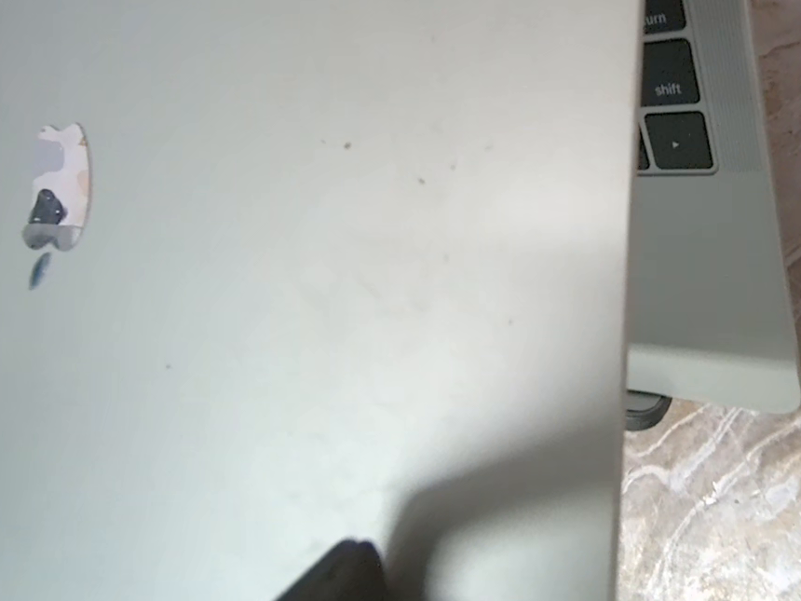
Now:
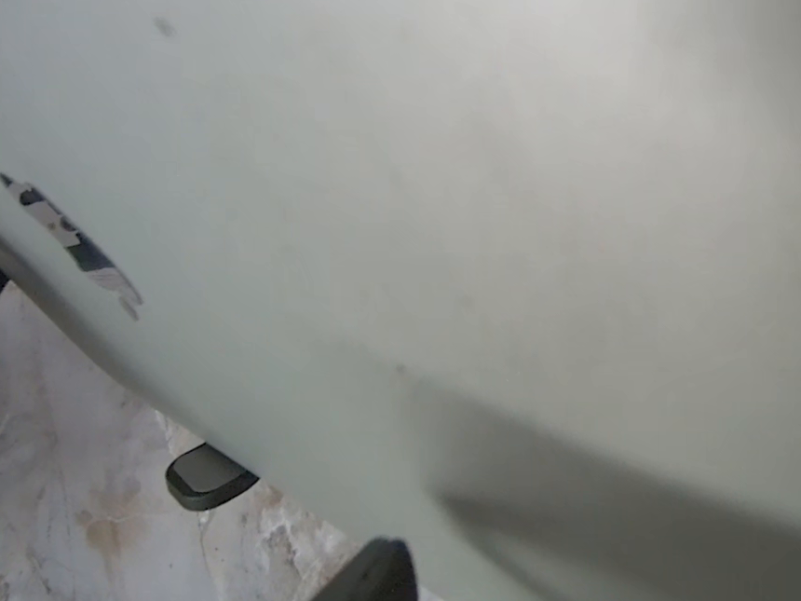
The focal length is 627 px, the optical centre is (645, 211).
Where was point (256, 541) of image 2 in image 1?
hidden
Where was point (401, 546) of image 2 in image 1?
on the gripper
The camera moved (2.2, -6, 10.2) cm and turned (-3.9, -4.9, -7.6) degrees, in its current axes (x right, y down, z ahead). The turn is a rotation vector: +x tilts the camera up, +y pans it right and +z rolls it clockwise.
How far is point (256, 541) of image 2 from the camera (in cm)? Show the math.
Match in image 1: hidden, so can't triangulate
Depth by eye ≈ 22.6 cm
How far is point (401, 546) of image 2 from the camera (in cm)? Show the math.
Match in image 1: it moves with the camera, so can't triangulate
Depth by eye ≈ 8.6 cm
